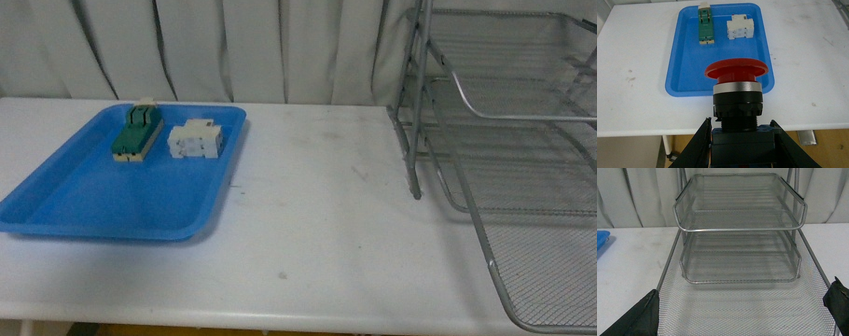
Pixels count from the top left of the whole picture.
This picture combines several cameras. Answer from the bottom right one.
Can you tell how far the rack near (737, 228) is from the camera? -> roughly 38.8 cm
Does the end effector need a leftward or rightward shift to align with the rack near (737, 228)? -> right
